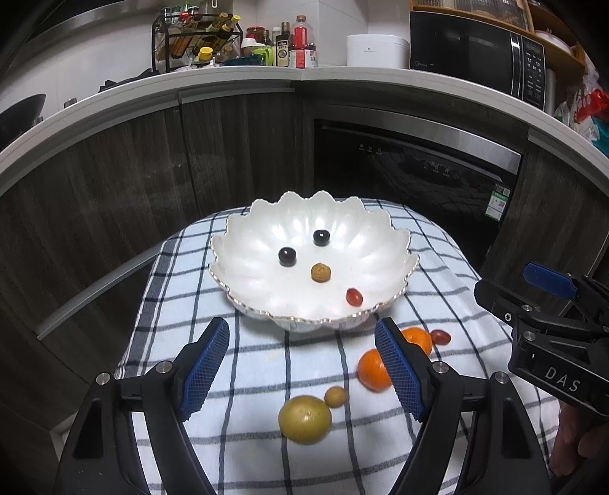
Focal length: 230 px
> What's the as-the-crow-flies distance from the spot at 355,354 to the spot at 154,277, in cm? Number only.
32.8
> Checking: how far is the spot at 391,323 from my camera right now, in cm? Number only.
10.6
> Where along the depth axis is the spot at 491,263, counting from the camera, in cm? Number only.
46.5
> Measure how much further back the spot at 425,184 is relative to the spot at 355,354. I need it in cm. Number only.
26.7
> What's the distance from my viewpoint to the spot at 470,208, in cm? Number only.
45.5
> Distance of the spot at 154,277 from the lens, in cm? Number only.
33.2
